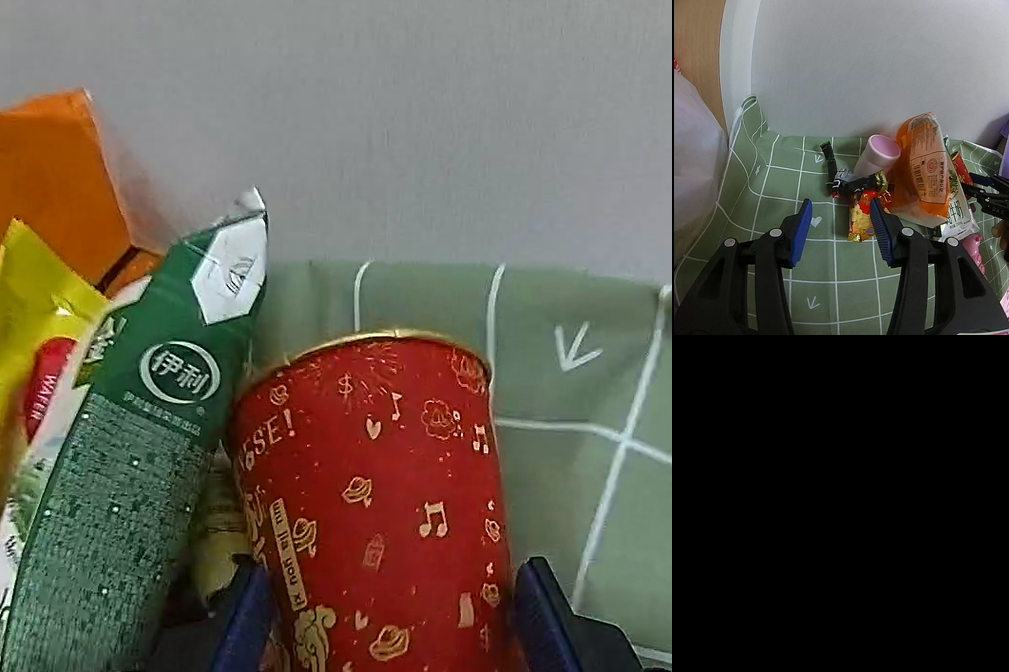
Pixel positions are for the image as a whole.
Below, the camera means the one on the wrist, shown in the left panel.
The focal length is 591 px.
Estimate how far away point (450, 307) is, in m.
0.170
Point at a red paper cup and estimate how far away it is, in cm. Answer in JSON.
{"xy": [382, 531], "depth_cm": 11.0}
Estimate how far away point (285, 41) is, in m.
0.142
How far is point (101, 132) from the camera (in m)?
0.196
